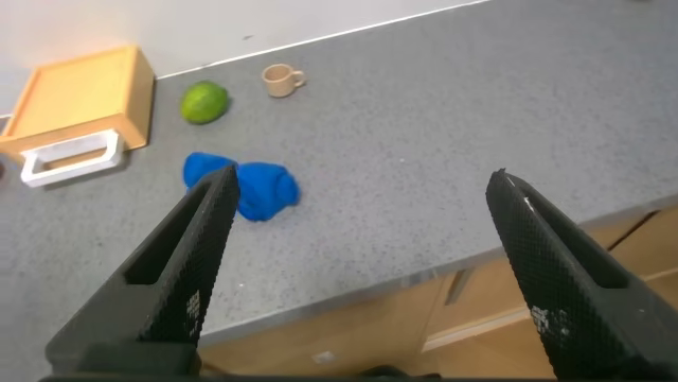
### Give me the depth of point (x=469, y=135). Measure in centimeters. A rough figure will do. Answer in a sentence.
From the viewpoint of this photo, point (x=469, y=135) is 54 centimeters away.

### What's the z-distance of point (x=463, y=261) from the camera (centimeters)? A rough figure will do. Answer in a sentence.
Along the camera's viewing axis, point (x=463, y=261) is 43 centimeters out.

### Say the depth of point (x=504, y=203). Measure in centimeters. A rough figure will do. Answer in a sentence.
The range from the camera to point (x=504, y=203) is 11 centimeters.

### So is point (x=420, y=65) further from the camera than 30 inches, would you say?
No.

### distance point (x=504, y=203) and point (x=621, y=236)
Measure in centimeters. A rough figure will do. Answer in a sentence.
The 3D distance between point (x=504, y=203) and point (x=621, y=236) comes to 58 centimeters.

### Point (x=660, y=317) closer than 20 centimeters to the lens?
Yes.

